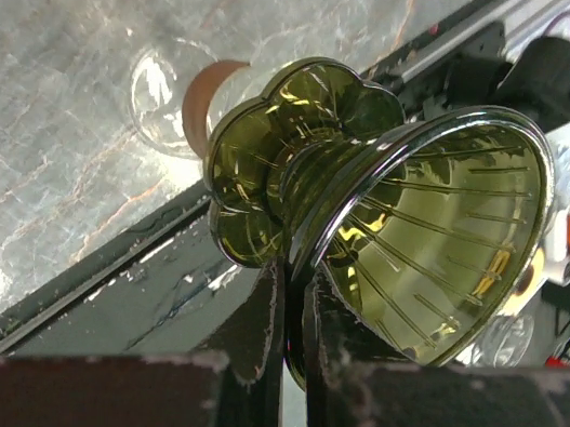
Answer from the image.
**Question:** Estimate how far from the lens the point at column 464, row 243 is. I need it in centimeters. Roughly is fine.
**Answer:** ~18 cm

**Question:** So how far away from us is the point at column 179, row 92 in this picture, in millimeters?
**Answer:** ~350 mm

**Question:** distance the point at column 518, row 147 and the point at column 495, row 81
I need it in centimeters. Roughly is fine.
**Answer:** ~37 cm

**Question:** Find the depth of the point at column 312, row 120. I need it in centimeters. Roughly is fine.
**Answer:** ~17 cm

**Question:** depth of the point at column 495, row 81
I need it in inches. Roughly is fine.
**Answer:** ~18 in

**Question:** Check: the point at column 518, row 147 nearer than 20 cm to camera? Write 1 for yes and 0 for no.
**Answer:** 1

